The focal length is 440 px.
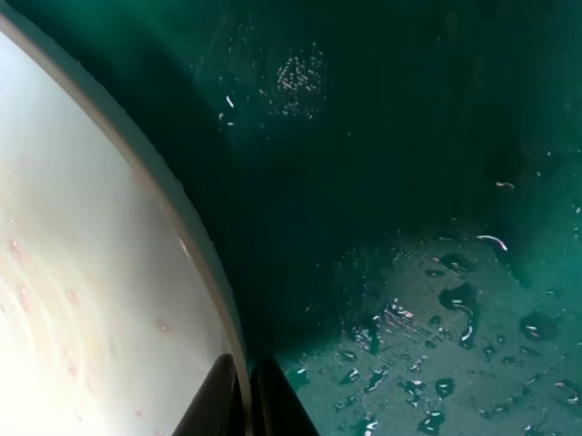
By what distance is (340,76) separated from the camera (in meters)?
0.07

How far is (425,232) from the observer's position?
81 mm

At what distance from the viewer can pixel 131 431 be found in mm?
112

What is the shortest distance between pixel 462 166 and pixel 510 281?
24mm

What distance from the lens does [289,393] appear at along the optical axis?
2.91 inches

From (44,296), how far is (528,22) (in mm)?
107

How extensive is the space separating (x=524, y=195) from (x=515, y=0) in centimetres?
3.0

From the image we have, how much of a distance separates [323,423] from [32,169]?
8.7cm

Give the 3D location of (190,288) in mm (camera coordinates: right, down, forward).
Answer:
(-21, 15, 92)

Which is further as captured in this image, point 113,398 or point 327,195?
point 113,398

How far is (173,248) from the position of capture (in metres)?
0.09

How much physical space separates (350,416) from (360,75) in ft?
0.25

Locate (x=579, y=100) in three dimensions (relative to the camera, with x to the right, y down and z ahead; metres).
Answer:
(0.042, -0.017, 0.069)

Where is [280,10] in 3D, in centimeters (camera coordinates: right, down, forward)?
(-0.2, -3.2, 6.9)

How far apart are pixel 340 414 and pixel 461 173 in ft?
0.20

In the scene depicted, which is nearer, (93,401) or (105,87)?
(105,87)

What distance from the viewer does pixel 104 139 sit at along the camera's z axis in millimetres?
80

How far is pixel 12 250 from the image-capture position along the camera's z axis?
0.308ft

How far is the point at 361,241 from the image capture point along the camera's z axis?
84mm

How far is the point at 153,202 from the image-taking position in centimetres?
8.4
